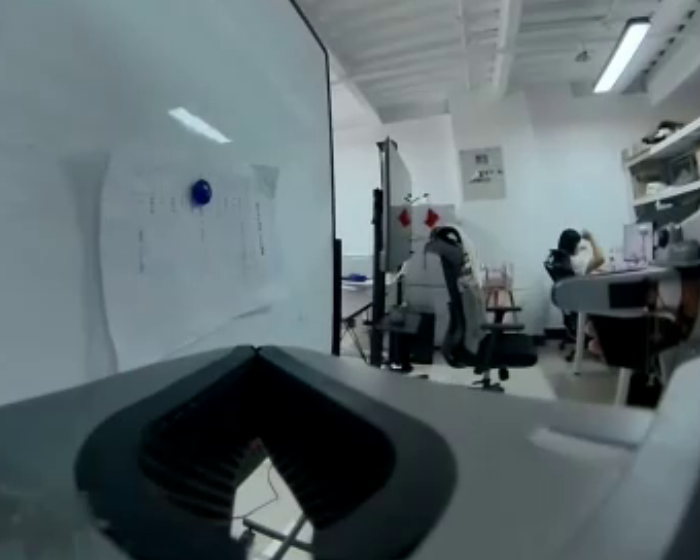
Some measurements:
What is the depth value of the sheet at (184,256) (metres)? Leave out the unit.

0.281

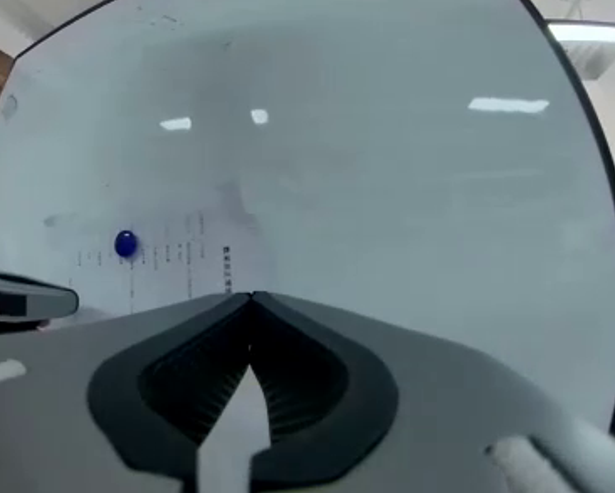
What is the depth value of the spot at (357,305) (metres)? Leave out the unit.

0.212

